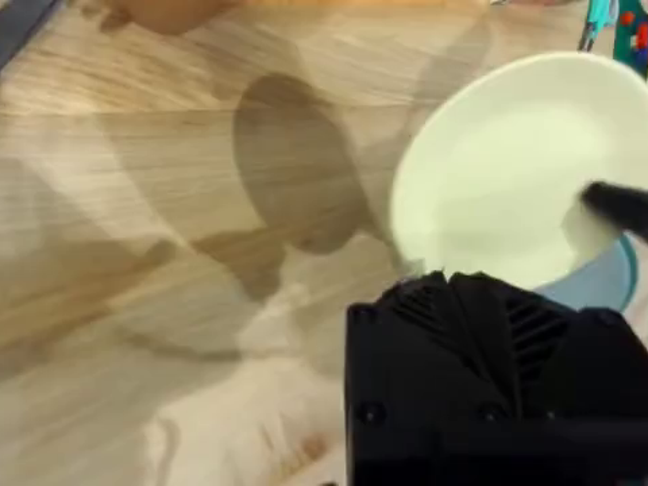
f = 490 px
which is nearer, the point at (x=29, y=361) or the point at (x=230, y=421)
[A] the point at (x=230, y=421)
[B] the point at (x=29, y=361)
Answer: B
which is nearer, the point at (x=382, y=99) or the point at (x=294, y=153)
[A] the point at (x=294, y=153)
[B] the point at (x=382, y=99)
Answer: A
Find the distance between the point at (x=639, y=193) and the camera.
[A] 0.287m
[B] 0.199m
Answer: B
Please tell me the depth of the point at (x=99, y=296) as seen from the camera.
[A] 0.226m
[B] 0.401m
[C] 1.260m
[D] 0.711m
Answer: A
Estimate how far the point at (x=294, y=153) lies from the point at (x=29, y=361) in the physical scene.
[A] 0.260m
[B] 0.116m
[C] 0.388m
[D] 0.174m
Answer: D
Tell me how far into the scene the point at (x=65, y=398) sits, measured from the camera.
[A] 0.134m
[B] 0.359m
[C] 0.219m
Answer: C
